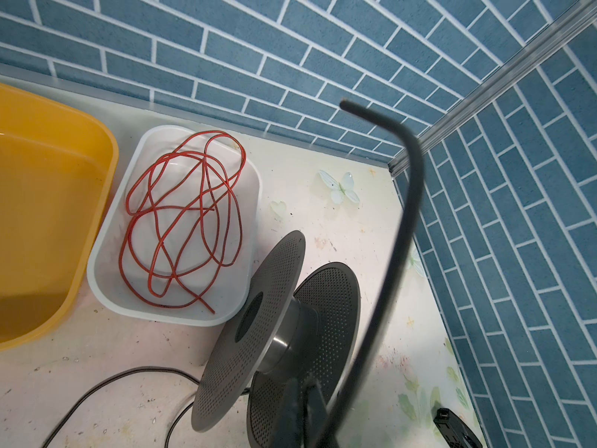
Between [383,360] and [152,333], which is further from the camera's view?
[383,360]

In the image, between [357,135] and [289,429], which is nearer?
[289,429]

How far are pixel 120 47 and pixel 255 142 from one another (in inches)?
9.08

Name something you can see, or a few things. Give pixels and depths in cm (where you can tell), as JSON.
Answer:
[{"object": "white tray", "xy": [183, 316]}, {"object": "black cable", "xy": [403, 249]}, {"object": "red wire", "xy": [183, 213]}, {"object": "yellow basin", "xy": [28, 195], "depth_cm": 29.5}]

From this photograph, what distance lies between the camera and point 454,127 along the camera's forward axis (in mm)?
651

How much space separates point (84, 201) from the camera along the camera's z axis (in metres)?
0.320

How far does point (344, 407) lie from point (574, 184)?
25.51 inches

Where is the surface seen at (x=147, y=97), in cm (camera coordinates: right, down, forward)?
(-25.8, -20.0, 45.0)

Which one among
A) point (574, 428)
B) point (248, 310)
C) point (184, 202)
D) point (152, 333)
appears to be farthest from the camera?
point (574, 428)

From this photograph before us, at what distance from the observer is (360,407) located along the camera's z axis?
38.6 centimetres

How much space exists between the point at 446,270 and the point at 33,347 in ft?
2.527

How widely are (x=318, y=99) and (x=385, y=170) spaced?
11.79 inches

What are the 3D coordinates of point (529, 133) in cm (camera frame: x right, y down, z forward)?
(47.6, -17.2, 53.0)

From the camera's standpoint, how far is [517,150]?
0.544 m

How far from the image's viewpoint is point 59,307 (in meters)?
0.264

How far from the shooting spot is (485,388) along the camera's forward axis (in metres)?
0.553

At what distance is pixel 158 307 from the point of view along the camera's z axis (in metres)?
0.306

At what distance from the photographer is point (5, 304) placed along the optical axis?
24.6 centimetres
